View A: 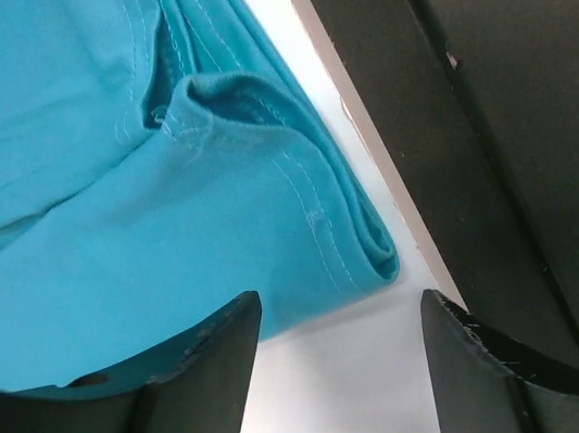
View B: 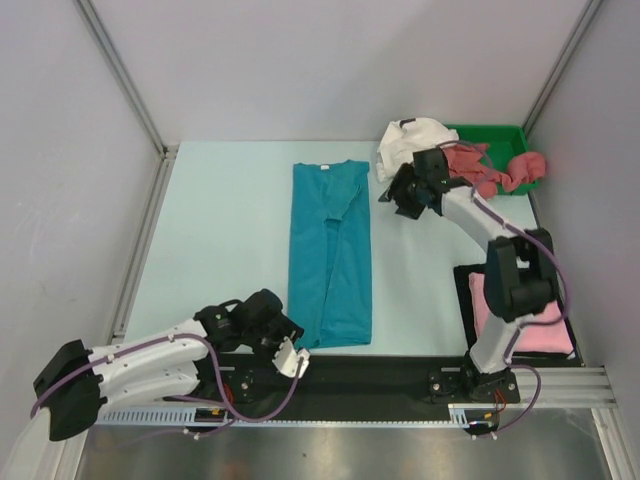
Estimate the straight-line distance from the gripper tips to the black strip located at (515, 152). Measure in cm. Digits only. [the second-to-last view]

8

